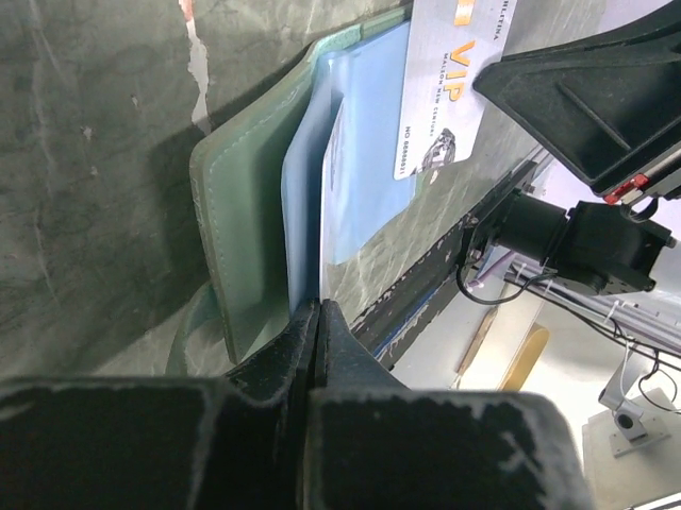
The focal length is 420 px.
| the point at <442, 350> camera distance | 598 millimetres |
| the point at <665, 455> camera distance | 660 millimetres |
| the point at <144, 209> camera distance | 113 millimetres |
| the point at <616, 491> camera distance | 639 millimetres |
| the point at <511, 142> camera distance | 411 millimetres |
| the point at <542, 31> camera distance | 337 millimetres |
